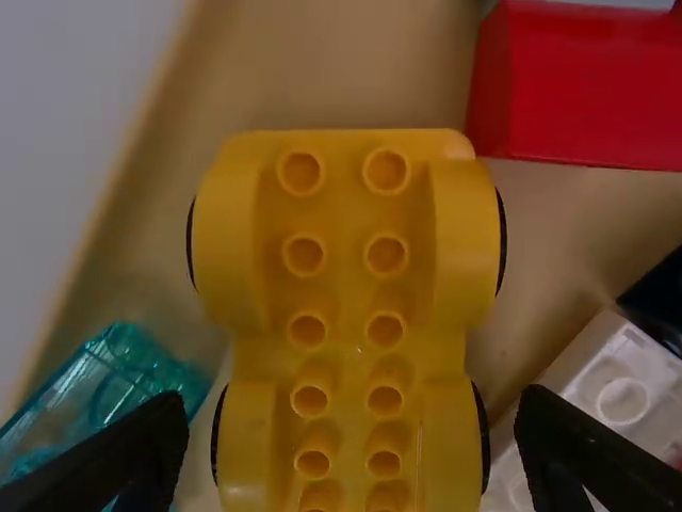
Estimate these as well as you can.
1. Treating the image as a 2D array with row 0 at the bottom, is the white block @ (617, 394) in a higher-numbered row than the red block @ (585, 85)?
no
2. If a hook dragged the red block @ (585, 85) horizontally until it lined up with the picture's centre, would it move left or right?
left
